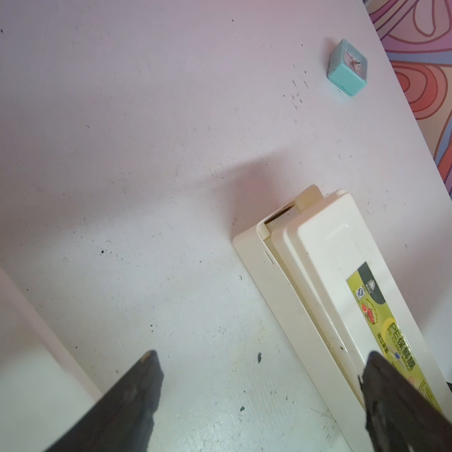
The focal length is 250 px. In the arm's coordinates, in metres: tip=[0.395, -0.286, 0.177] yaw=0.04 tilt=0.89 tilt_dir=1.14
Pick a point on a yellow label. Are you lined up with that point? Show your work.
Yellow label: pixel (396, 350)
Spot straight below the gripper: (172, 330)
Gap right in the picture ≈ 0.180 m
Gap up in the picture ≈ -0.017 m
Picture right, in the arm's axes = (cos(yaw), sin(yaw)) = (cos(0.04), sin(0.04)) = (0.999, 0.040)
Picture up, in the arm's axes = (-sin(yaw), cos(yaw)) = (-0.040, 0.999)
Move = gap right · picture right + gap up · picture up = 0.180 · (0.999, 0.040) + (-0.017) · (-0.040, 0.999) = (0.180, -0.010) m
Target = tip + move = (0.395, -0.286) + (0.180, -0.010) = (0.575, -0.296) m
Distance to move = √(0.180² + (-0.010)²) = 0.180 m
Lined up (within 0.02 m)? 0.180 ≥ 0.02, so no
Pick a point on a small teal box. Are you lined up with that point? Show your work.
Small teal box: pixel (348, 63)
Spot straight below the gripper: (172, 330)
Gap right in the picture ≈ 0.226 m
Gap up in the picture ≈ 0.362 m
Picture right, in the arm's axes = (cos(yaw), sin(yaw)) = (cos(0.04), sin(0.04)) = (0.999, 0.040)
Picture up, in the arm's axes = (-sin(yaw), cos(yaw)) = (-0.040, 0.999)
Move = gap right · picture right + gap up · picture up = 0.226 · (0.999, 0.040) + 0.362 · (-0.040, 0.999) = (0.211, 0.371) m
Target = tip + move = (0.395, -0.286) + (0.211, 0.371) = (0.606, 0.085) m
Distance to move = √(0.211² + 0.371²) = 0.427 m
Lined up (within 0.02 m)? 0.427 ≥ 0.02, so no
